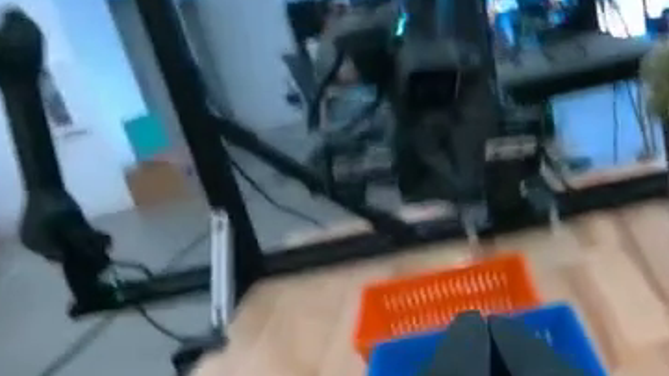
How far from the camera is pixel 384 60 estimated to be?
20.60 inches

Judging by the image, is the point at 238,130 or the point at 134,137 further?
the point at 134,137

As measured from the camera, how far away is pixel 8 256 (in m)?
5.396

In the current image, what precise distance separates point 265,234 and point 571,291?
17.96 inches

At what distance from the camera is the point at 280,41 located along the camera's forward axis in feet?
17.305

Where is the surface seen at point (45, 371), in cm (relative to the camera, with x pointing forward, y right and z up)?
(297.3, -132.2, -85.8)

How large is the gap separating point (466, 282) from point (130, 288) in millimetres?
580

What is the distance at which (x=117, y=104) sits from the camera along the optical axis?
5.599m

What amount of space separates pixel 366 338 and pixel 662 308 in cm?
26.6

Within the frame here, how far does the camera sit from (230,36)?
526.6 centimetres

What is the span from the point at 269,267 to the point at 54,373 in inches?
97.86

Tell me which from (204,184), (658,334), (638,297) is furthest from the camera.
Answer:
(204,184)

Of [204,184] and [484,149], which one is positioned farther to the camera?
[204,184]

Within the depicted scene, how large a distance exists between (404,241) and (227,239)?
0.754ft

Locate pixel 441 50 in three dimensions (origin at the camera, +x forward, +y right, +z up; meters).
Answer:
(0.472, 0.085, 0.107)

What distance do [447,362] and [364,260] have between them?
730mm

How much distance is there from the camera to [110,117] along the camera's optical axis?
5.561m

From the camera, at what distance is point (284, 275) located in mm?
842

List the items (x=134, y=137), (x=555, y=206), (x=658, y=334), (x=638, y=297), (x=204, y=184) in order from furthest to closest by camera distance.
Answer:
(x=134, y=137)
(x=204, y=184)
(x=555, y=206)
(x=638, y=297)
(x=658, y=334)

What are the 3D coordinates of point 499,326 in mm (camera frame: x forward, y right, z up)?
(95, 27, -23)

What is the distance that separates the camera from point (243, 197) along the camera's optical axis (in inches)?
32.45

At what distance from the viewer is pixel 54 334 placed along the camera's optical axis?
133.92 inches

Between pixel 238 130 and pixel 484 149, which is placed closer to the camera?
pixel 484 149
